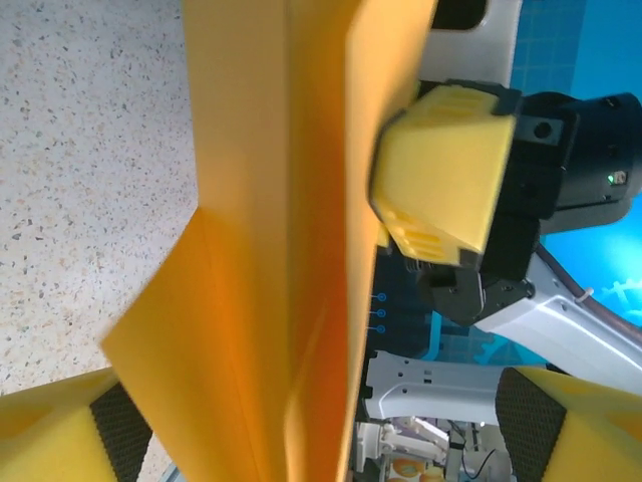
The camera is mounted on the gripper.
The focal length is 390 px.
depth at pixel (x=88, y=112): 9.2 in
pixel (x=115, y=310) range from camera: 10.3 in
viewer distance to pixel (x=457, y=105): 3.9 in
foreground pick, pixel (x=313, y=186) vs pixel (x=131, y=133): pixel (x=313, y=186)
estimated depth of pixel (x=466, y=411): 15.9 in
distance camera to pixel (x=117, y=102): 10.0 in
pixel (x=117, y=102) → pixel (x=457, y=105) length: 9.2 in
